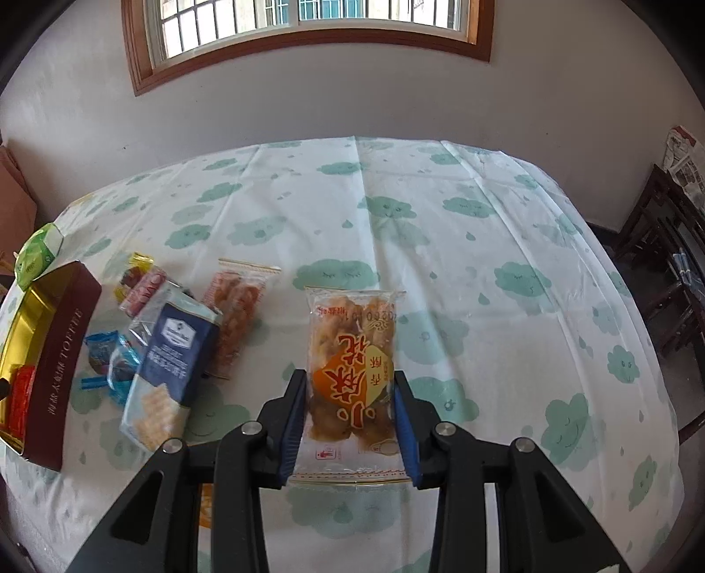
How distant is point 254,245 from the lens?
0.26 meters

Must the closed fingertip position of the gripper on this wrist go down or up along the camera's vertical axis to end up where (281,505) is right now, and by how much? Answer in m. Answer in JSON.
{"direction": "down", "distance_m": 0.084}

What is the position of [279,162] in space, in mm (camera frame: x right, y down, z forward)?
(-107, -226, 379)

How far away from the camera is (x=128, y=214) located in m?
0.33

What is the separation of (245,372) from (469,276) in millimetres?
206

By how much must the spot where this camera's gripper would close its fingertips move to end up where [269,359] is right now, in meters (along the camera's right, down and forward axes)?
(-0.057, 0.003, 0.057)

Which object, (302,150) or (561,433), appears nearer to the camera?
(561,433)

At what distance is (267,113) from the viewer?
87.5 centimetres

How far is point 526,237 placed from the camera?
0.880 feet

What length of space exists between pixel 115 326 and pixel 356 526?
0.28 m

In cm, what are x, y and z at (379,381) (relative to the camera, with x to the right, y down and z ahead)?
(1.3, 3.2, 10.8)

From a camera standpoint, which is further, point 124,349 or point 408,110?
point 408,110

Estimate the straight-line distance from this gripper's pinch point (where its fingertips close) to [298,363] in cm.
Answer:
6.6

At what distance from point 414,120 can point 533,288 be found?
3.315ft

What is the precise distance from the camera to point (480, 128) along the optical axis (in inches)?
35.09

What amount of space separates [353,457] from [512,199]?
39.3cm

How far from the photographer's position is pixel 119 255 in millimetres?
267

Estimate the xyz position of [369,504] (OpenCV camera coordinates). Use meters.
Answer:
(0.013, 0.117, 0.129)

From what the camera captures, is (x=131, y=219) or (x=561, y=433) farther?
(x=131, y=219)

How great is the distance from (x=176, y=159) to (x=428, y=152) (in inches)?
47.92

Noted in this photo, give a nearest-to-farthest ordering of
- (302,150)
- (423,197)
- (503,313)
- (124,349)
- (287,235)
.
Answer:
1. (124,349)
2. (503,313)
3. (287,235)
4. (423,197)
5. (302,150)

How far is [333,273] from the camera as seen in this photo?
234mm

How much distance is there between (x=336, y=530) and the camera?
0.12m

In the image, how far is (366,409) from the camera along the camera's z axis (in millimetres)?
103

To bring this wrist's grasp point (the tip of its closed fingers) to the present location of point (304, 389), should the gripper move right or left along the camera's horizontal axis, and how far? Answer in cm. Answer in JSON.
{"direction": "left", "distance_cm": 1.9}

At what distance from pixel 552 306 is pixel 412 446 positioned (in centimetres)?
22.8

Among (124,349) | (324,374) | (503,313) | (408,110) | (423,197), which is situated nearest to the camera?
(324,374)
